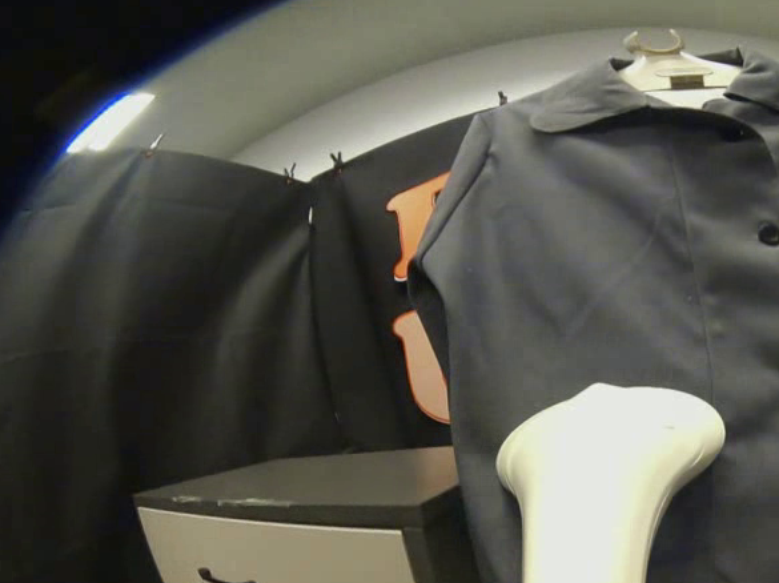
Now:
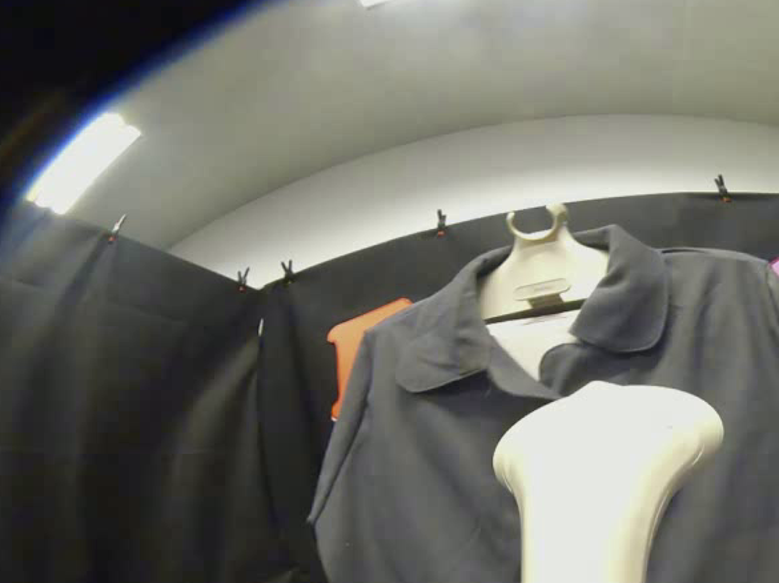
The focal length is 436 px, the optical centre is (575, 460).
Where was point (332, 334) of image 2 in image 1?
[391, 204]
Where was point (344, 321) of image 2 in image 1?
[404, 191]
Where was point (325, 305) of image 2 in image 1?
[382, 183]
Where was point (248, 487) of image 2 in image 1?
[301, 366]
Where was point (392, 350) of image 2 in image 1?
[517, 114]
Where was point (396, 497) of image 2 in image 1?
[535, 229]
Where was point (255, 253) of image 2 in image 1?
[303, 152]
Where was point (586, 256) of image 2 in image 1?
[716, 65]
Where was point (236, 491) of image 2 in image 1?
[288, 371]
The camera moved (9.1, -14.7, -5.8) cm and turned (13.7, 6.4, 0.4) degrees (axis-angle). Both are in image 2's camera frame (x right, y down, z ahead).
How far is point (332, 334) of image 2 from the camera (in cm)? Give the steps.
Same point in image 1: (391, 204)
Lens distortion: too large to triangulate
Depth by eye ≈ 114.1 cm
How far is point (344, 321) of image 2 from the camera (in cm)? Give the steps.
Same point in image 1: (404, 191)
Lens distortion: too large to triangulate
Depth by eye ≈ 115.1 cm
